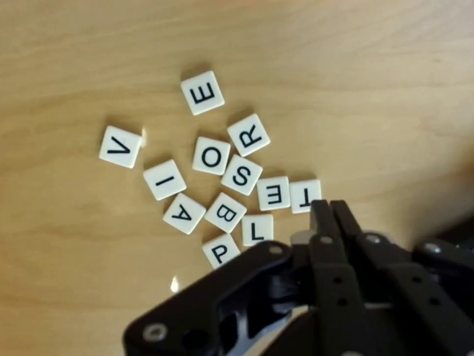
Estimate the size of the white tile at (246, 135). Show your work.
True size ≈ 1.9 cm
Opposite edges: (233, 143), (263, 127)
Size in pixels = sqrt((263 - 233)^2 + (143 - 127)^2) = 34 px
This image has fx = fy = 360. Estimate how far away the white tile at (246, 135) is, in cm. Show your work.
Distance from the camera = focal length * true size / size in pixels = 360 * 1.9 / 34 = 20.1 cm
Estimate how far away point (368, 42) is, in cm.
20.0
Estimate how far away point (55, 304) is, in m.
0.218
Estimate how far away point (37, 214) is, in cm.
20.3
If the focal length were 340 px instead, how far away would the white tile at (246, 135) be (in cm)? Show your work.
Distance from the camera = focal length * true size / size in pixels = 340 * 1.9 / 34 = 19.0 cm
